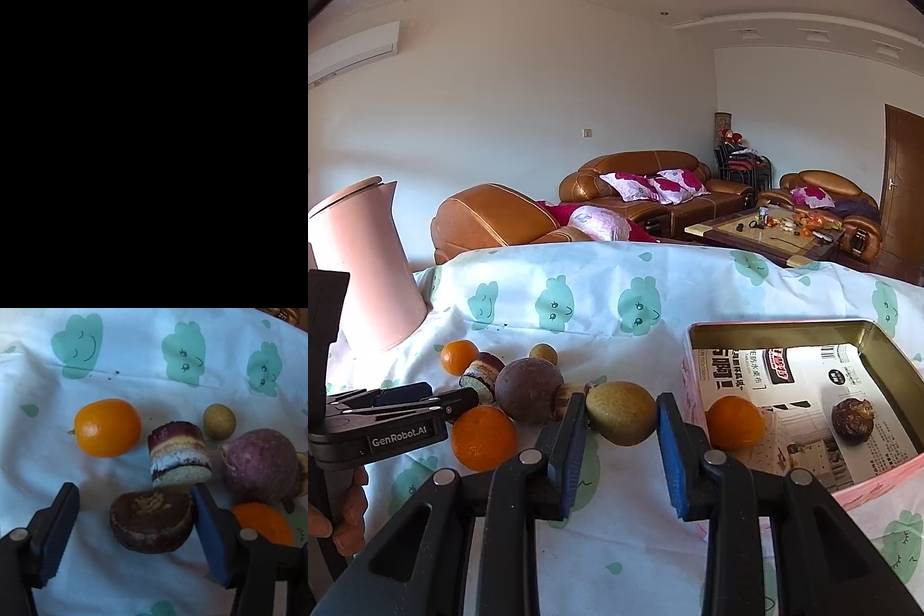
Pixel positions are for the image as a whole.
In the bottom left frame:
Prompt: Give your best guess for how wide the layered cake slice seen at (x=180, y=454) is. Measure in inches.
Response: 1.3 in.

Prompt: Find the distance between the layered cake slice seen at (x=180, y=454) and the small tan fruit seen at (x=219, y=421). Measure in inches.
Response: 2.3 in.

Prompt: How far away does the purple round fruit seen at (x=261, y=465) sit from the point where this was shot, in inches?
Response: 4.4 in.

